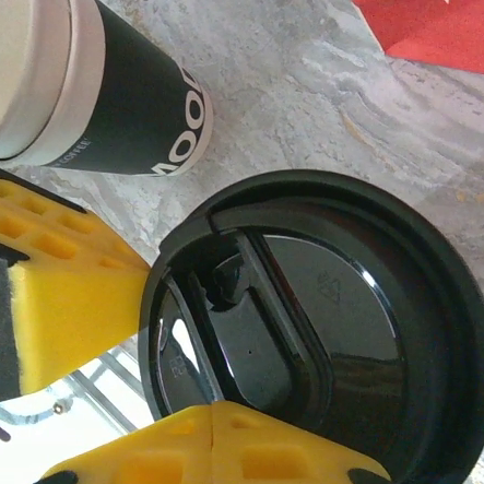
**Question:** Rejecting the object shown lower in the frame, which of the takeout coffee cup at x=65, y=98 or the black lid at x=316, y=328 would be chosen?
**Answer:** the takeout coffee cup

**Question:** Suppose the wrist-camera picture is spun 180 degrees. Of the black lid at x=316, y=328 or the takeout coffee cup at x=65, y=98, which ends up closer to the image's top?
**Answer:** the black lid

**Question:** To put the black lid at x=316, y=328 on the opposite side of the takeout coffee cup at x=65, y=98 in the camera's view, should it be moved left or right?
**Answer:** left

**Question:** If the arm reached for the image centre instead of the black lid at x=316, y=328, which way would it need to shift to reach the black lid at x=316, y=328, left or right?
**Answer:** right

